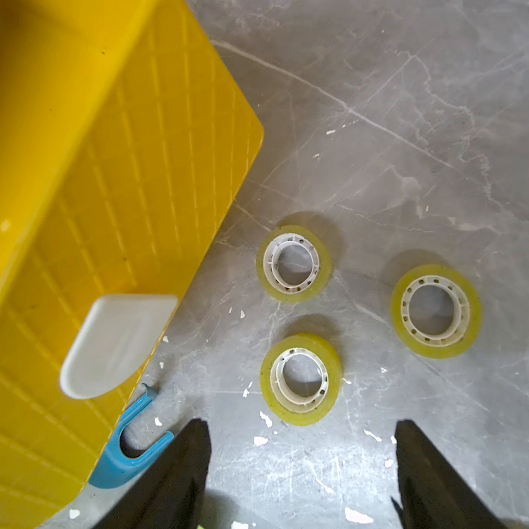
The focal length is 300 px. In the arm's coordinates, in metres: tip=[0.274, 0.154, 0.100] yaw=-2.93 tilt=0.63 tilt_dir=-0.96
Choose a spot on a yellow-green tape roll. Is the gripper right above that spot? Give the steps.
Yellow-green tape roll: at (300, 410)
Going straight down, the gripper lands at: (335, 377)
Error right in the image ≈ -0.022 m
Error up in the image ≈ -0.020 m
Image right, in the arm's axes = (cos(yaw), sin(yaw)) = (cos(-2.93), sin(-2.93)) = (-0.978, -0.210)
Image up, in the arm's axes = (-sin(yaw), cos(yaw)) = (0.210, -0.978)
Move = error right × image right + error up × image up = -0.022 × (-0.978, -0.210) + (-0.020) × (0.210, -0.978) = (0.017, 0.024) m
Target = tip + move = (0.274, 0.154) + (0.017, 0.024) = (0.291, 0.178) m
Length of the move = √(0.017² + 0.024²) = 0.029 m
Lined up (within 0.02 m)? 0.029 ≥ 0.02, so no
